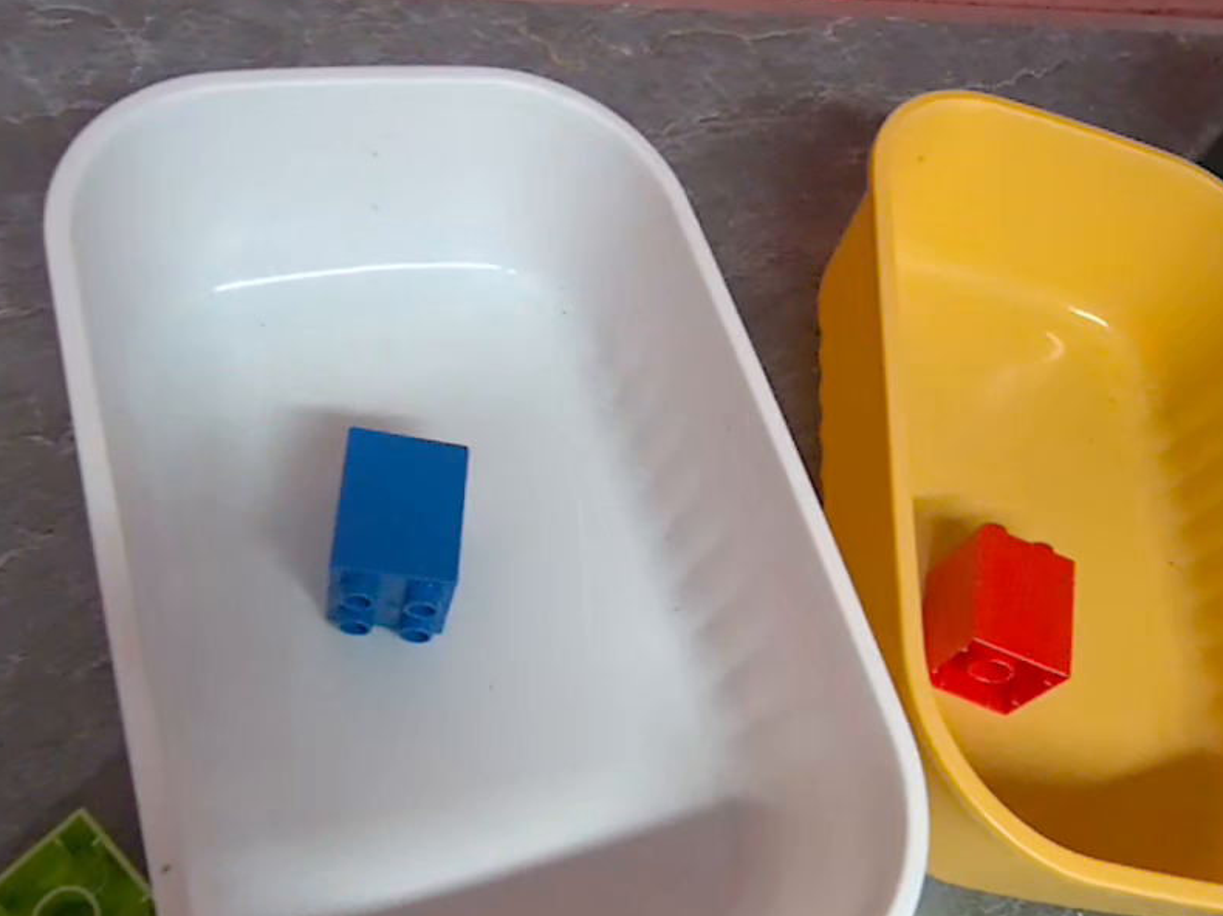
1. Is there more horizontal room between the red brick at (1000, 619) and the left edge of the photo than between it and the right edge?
yes
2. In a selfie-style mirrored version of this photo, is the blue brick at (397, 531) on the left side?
no
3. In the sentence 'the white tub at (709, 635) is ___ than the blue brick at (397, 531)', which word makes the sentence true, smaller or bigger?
bigger
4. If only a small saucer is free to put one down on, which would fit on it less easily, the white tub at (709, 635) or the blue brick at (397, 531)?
the white tub
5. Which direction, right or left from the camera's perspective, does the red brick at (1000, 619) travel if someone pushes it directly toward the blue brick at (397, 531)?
left
